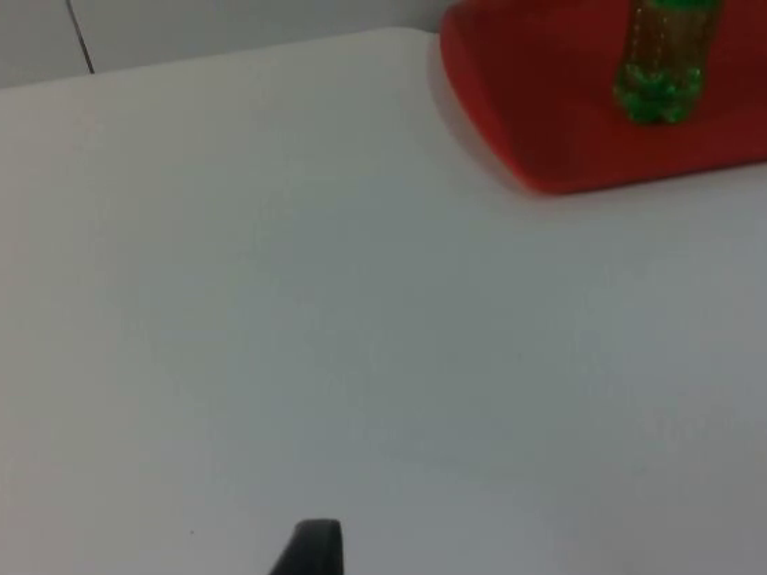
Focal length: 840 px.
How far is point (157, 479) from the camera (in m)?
0.466
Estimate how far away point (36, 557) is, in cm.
43.9
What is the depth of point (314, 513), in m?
0.448
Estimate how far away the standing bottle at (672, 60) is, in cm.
59.7
